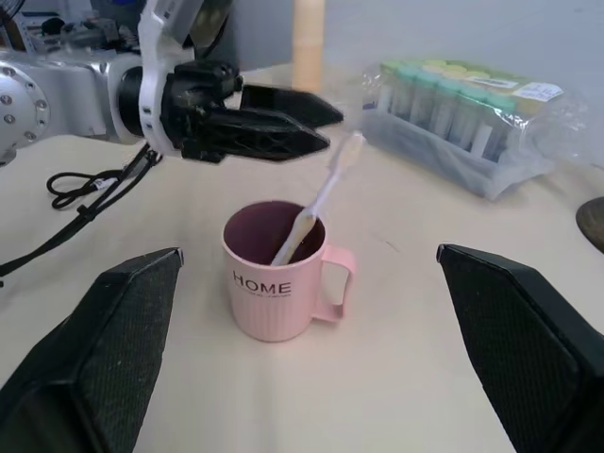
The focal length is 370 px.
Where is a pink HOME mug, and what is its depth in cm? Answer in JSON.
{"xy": [276, 302], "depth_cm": 26.8}
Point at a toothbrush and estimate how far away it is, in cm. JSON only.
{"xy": [344, 158], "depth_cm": 24.9}
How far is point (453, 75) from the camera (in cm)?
51.4
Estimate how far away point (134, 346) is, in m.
0.073
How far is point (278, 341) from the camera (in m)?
0.308
